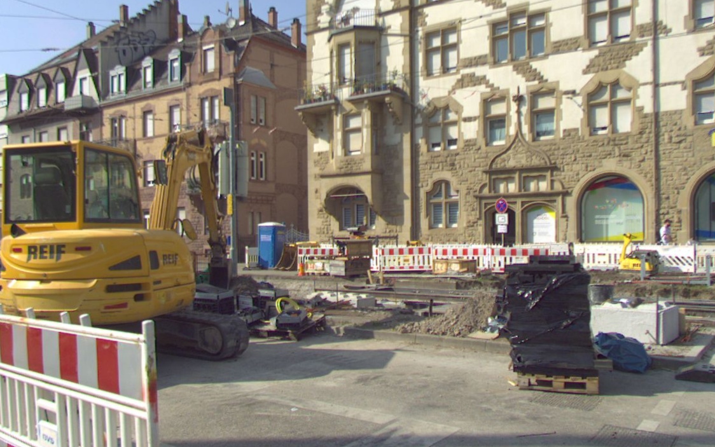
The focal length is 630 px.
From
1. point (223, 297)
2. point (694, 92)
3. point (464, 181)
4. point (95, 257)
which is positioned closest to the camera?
point (95, 257)

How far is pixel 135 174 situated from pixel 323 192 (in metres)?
25.7

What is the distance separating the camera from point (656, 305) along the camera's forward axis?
7.64 m

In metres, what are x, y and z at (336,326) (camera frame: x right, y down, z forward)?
(-0.32, 1.51, 9.55)

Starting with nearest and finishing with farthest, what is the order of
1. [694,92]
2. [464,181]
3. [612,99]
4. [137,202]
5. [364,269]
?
[137,202] < [364,269] < [694,92] < [612,99] < [464,181]

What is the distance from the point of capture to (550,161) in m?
28.1

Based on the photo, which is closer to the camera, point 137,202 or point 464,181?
point 137,202

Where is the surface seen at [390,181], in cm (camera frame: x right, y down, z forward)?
(167, -206, 3245)

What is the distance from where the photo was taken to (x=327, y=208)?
111ft

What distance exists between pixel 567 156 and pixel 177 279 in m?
23.5

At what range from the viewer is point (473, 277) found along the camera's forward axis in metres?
18.6

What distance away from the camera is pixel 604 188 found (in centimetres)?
2755

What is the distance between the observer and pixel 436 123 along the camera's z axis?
3160 cm

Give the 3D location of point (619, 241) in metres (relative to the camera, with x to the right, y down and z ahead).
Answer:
(10.93, 0.77, 27.15)

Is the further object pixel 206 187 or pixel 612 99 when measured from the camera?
pixel 612 99

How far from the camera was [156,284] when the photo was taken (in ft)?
22.3

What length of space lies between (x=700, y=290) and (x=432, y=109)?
715 inches

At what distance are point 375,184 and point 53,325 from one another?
26.7 meters

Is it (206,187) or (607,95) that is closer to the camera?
(206,187)

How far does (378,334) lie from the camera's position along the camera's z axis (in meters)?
8.88

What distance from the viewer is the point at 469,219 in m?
30.3

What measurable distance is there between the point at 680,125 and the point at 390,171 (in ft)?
42.6

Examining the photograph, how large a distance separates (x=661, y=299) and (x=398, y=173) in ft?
81.3
